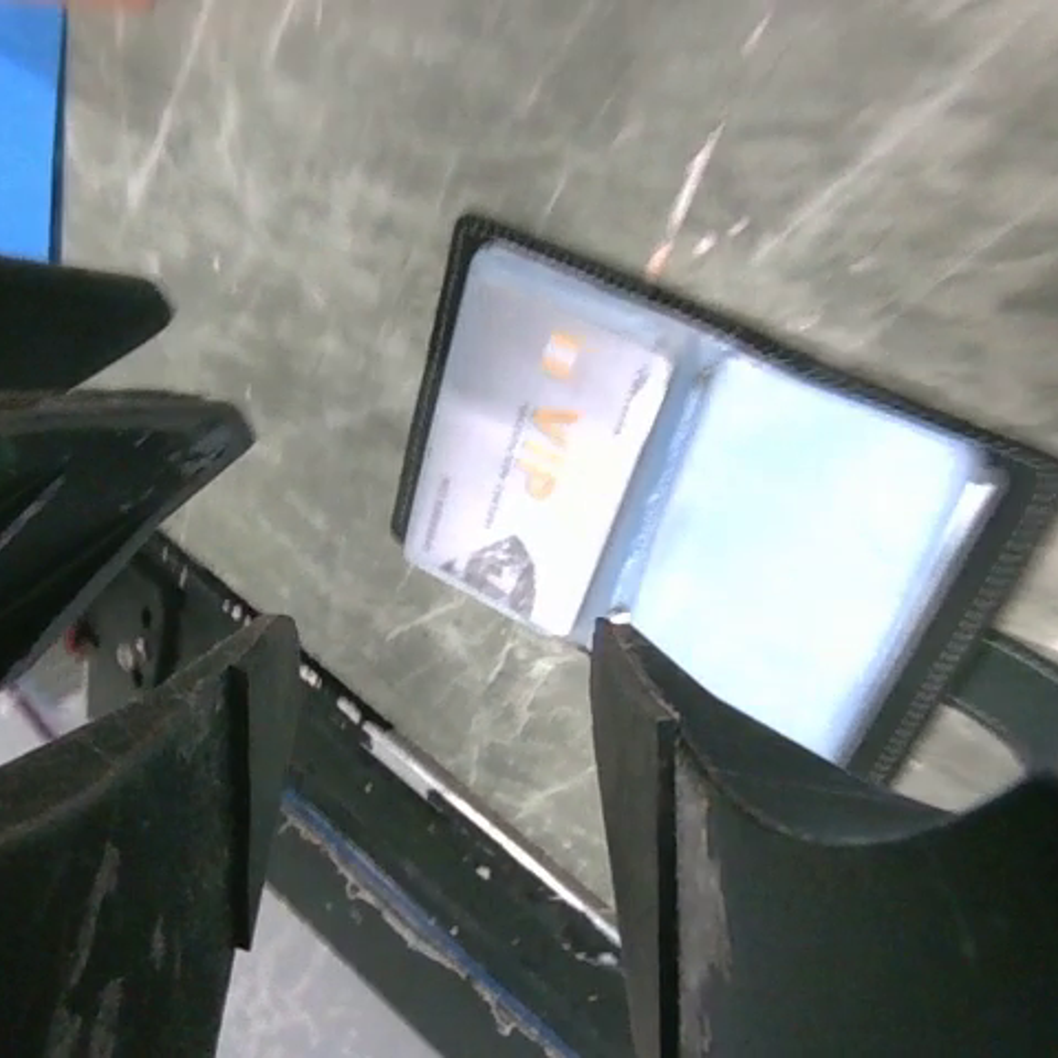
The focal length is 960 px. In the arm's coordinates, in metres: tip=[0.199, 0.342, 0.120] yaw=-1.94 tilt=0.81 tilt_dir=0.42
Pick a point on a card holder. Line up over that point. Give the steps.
Card holder: at (666, 479)
Where the gripper would land: (719, 486)
Error right in the image ≈ -0.014 m
Error up in the image ≈ 0.000 m
Image right, in the arm's axes = (cos(yaw), sin(yaw)) = (cos(-1.94), sin(-1.94)) = (-0.361, -0.933)
Image up, in the arm's axes = (-sin(yaw), cos(yaw)) = (0.933, -0.361)
Move = error right * image right + error up * image up = -0.014 * (-0.361, -0.933) + 0.000 * (0.933, -0.361) = (0.005, 0.013) m
Target = tip + move = (0.199, 0.342) + (0.005, 0.013) = (0.204, 0.355) m
Length of the move = sqrt(0.005^2 + 0.013^2) = 0.014 m
Already lined up (within 0.02 m)? 0.014 < 0.02, so yes
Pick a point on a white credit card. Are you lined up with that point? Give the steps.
White credit card: at (549, 391)
Where the gripper would land: (719, 486)
Error right in the image ≈ -0.046 m
Error up in the image ≈ 0.019 m
Image right, in the arm's axes = (cos(yaw), sin(yaw)) = (cos(-1.94), sin(-1.94)) = (-0.361, -0.933)
Image up, in the arm's axes = (-sin(yaw), cos(yaw)) = (0.933, -0.361)
Move = error right * image right + error up * image up = -0.046 * (-0.361, -0.933) + 0.019 * (0.933, -0.361) = (0.034, 0.036) m
Target = tip + move = (0.199, 0.342) + (0.034, 0.036) = (0.233, 0.378) m
Length of the move = sqrt(0.034^2 + 0.036^2) = 0.050 m
Lined up (within 0.02 m)? 0.050 >= 0.02, so no
